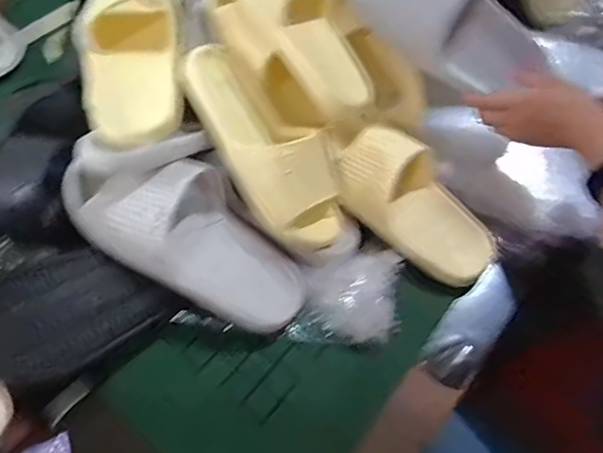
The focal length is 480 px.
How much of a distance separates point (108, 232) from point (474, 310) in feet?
1.302

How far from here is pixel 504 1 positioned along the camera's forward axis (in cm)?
86.9

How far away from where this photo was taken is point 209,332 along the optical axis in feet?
1.674

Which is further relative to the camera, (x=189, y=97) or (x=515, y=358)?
(x=515, y=358)

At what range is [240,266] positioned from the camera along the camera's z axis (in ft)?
1.874

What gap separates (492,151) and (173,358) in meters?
0.461

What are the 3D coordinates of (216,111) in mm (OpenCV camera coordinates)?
(-90, -121, 511)

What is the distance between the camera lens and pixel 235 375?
50.8 cm

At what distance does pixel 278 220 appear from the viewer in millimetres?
510

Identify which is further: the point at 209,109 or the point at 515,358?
the point at 515,358

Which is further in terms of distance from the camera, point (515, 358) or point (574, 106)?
point (515, 358)

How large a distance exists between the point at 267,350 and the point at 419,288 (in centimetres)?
18.2

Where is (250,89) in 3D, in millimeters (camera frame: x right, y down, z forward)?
(-59, -158, 557)

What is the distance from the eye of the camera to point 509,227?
1.943 ft

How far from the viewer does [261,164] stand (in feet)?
1.626

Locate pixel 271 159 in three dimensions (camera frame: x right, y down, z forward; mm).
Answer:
(-31, -69, 495)

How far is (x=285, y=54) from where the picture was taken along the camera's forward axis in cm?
51.4

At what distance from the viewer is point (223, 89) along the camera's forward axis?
53.5 cm

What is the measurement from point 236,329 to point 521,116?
384mm

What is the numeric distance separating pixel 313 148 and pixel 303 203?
60 mm

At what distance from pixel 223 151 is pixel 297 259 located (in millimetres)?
142
